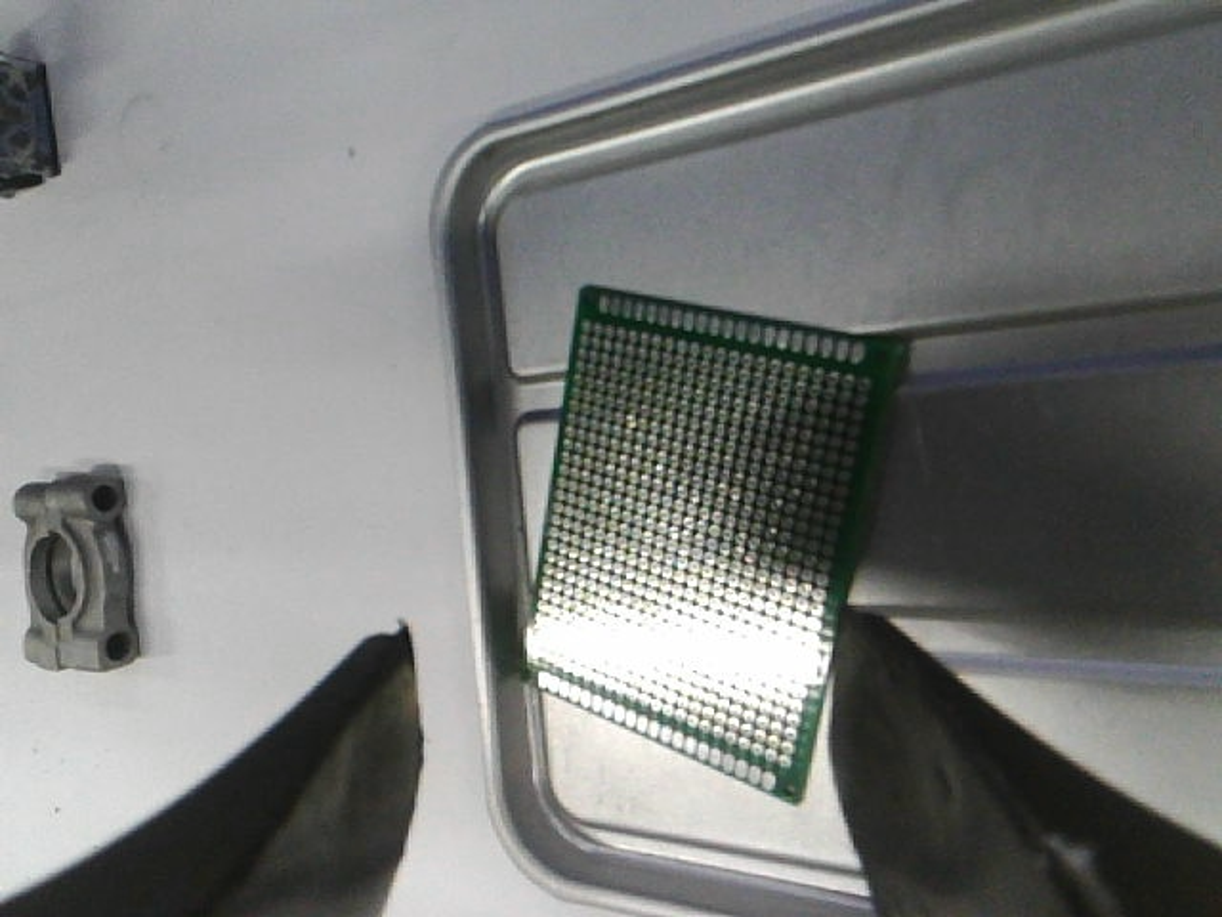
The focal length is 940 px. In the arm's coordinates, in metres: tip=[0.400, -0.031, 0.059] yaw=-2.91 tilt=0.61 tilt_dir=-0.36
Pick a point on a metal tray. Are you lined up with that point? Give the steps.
Metal tray: at (978, 180)
Spot straight below the gripper: (777, 613)
Offset right in the picture ≈ 0.032 m
Offset up in the picture ≈ 0.067 m
Picture right, in the arm's axes = (cos(yaw), sin(yaw)) = (cos(-2.91), sin(-2.91)) = (-0.973, -0.230)
Picture up, in the arm's axes = (-sin(yaw), cos(yaw)) = (0.230, -0.973)
Move = offset right × picture right + offset up × picture up = 0.032 × (-0.973, -0.230) + 0.067 × (0.230, -0.973) = (-0.016, -0.073) m
New position = tip + move = (0.400, -0.031) + (-0.016, -0.073) = (0.384, -0.104) m
Length of the move = √((-0.016)² + (-0.073)²) = 0.075 m
Lined up (within 0.02 m)? 0.075 ≥ 0.02, so no
